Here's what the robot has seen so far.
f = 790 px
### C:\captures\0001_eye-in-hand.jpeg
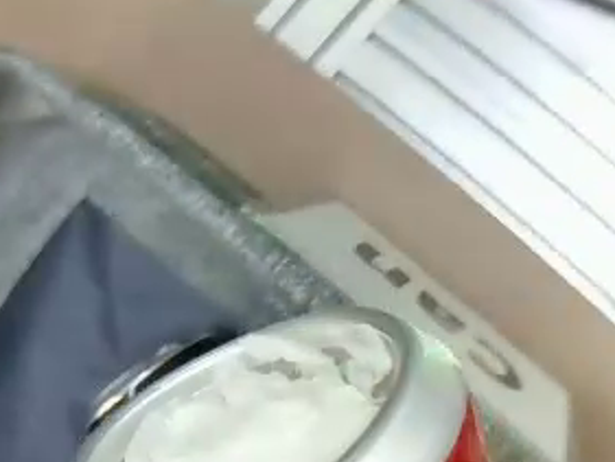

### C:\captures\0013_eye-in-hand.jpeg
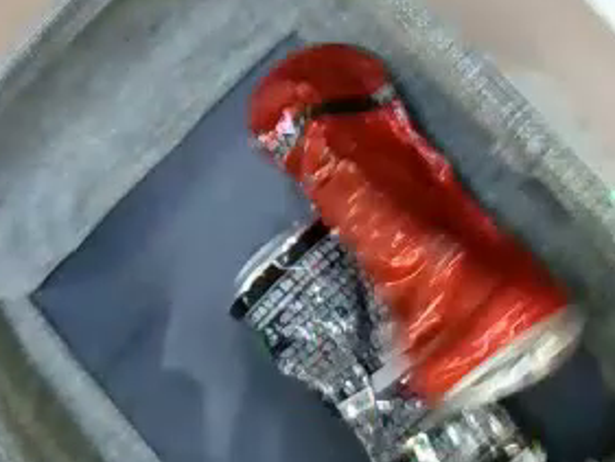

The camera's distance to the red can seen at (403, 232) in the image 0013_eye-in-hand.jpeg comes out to 236mm.
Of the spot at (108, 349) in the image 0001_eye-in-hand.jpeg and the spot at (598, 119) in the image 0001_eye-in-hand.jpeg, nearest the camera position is the spot at (108, 349) in the image 0001_eye-in-hand.jpeg.
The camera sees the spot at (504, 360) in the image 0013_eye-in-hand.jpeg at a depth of 214mm.
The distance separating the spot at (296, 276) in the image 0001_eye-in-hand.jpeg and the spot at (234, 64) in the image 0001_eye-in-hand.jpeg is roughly 126mm.
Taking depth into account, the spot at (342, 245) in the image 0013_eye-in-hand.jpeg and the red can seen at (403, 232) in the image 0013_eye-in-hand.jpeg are 29mm apart.
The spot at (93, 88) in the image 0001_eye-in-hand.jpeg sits 317mm from the camera.
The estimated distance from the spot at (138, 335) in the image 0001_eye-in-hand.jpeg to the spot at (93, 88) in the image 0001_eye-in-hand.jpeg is 105mm.
